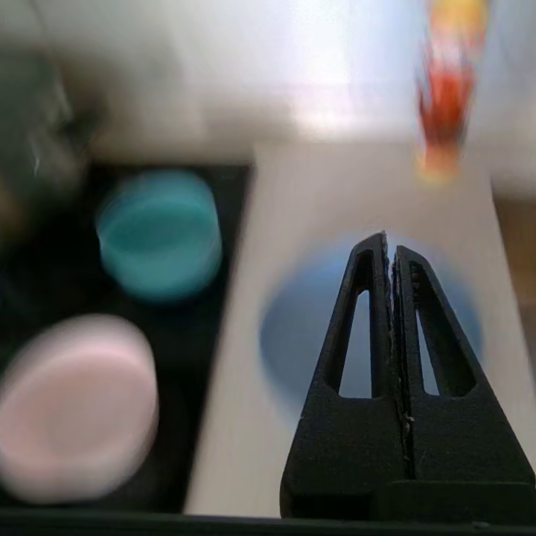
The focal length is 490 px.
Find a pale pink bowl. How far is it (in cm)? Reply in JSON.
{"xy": [74, 408], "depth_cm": 42.3}
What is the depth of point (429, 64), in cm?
50.3
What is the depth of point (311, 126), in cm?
67.4
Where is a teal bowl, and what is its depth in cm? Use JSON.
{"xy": [156, 224], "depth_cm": 53.2}
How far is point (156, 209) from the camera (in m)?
0.527
